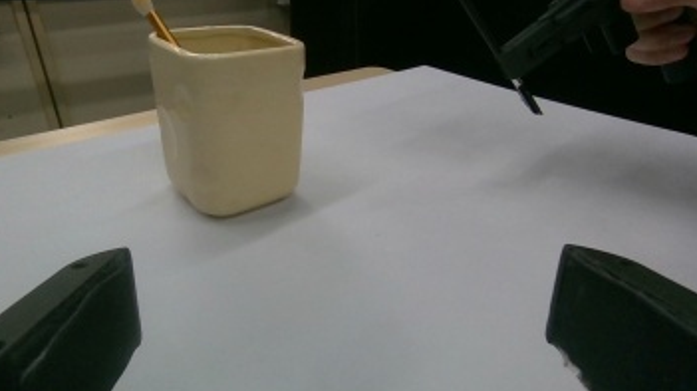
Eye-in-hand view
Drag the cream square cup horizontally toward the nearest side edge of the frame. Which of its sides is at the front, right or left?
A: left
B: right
A: left
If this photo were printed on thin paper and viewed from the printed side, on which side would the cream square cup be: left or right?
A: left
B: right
A: left
